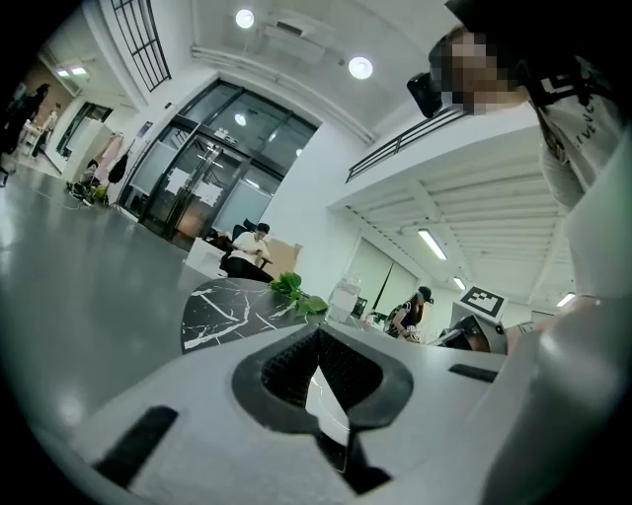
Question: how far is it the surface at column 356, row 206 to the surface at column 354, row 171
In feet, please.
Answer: approximately 3.1 ft

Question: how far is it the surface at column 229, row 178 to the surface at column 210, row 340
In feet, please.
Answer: approximately 12.2 ft

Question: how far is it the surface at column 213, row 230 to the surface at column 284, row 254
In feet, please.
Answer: approximately 5.4 ft

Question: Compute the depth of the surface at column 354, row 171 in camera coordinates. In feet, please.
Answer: approximately 11.2 ft

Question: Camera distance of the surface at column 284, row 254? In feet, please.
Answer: approximately 10.0 ft

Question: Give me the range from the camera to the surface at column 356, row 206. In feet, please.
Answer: approximately 11.2 ft

